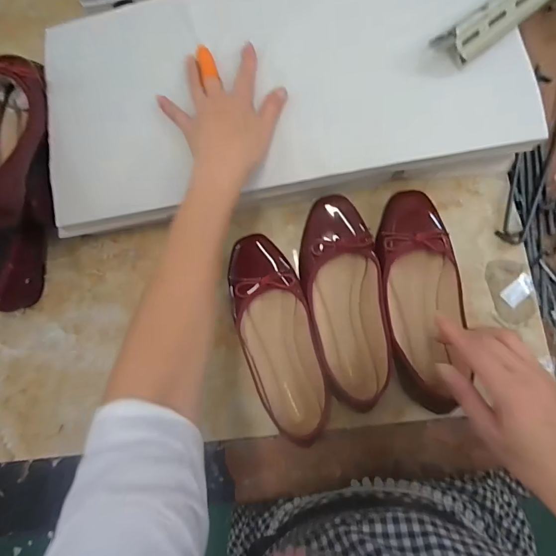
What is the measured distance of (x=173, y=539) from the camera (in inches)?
9.41

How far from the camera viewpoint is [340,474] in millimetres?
447

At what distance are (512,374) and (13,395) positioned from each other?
0.580 metres

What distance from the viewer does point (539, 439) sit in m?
0.292

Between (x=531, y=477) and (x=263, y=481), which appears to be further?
(x=263, y=481)

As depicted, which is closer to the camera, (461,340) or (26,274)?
(461,340)

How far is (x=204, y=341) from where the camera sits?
344 millimetres

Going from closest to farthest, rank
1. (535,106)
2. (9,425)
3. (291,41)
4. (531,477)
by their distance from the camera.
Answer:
(531,477) → (535,106) → (291,41) → (9,425)

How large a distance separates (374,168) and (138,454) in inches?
14.55

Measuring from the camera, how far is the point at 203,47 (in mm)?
445

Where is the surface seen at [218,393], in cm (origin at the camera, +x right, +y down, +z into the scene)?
(-7.3, 14.1, 47.5)

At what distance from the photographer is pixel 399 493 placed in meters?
0.426

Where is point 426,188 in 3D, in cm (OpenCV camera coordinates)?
(18.1, -11.0, 47.3)

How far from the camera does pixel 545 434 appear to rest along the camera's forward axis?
292mm

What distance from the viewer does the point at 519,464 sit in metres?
0.299

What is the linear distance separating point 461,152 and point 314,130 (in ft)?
0.542

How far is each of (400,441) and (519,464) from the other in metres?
0.157

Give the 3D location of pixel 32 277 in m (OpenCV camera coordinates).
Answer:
(-0.325, 0.000, 0.514)

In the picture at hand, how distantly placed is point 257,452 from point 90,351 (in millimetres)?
251

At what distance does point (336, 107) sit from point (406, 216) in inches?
5.99

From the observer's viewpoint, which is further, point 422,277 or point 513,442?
point 422,277

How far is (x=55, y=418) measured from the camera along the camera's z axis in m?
0.491

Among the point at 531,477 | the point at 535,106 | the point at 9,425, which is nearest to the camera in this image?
the point at 531,477
